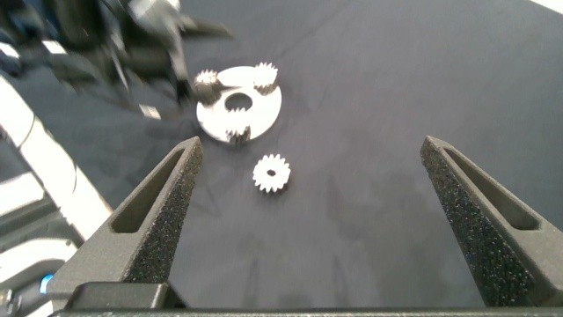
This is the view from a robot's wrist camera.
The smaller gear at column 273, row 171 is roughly 52 mm across.
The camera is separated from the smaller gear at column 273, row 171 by 420 mm.
